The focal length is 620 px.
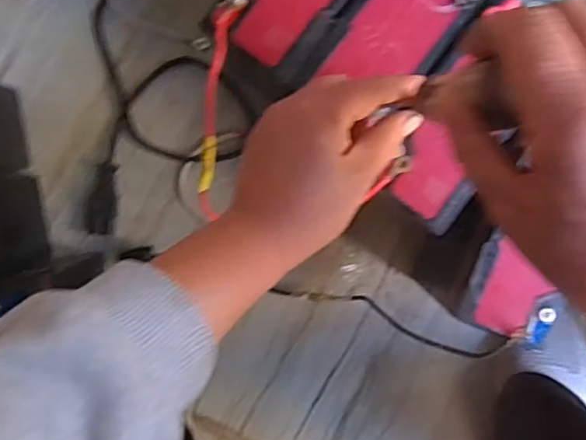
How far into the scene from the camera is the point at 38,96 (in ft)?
1.932

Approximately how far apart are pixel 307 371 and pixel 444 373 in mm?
134

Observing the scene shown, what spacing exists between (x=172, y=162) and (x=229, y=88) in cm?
8.7

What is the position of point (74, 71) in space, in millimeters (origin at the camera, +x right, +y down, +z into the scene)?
(-202, -142, 586)

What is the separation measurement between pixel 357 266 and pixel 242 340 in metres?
0.127

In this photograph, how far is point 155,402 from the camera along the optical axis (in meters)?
0.267

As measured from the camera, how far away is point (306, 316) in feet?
1.976

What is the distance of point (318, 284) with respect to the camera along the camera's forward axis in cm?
60.0

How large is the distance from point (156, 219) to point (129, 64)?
0.148m

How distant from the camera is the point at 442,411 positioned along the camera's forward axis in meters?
0.620

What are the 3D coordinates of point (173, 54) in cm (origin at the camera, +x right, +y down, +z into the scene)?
(-11.3, -16.1, 59.2)

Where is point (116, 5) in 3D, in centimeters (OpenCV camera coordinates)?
(-16.2, -20.1, 57.1)

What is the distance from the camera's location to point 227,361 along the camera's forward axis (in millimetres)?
603

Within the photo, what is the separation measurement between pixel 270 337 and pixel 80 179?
22.7cm

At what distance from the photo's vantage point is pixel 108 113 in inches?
23.13

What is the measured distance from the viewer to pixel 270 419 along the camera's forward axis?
616 millimetres

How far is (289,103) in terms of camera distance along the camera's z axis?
0.338m
